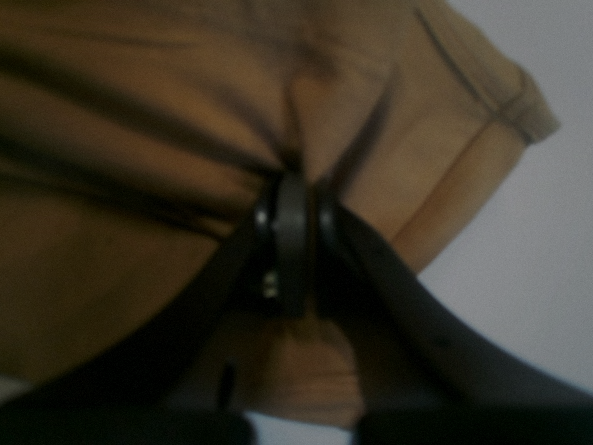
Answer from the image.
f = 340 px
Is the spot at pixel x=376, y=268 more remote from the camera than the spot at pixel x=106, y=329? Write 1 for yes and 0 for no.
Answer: 0
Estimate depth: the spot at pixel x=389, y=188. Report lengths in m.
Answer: Roughly 0.117 m.
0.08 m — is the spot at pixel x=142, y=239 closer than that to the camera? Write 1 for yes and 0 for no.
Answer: 0
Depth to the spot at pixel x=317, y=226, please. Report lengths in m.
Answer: Roughly 0.094 m.
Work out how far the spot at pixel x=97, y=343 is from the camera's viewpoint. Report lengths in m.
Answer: Roughly 0.100 m.
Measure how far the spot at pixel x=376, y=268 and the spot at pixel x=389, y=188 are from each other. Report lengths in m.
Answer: Roughly 0.053 m.
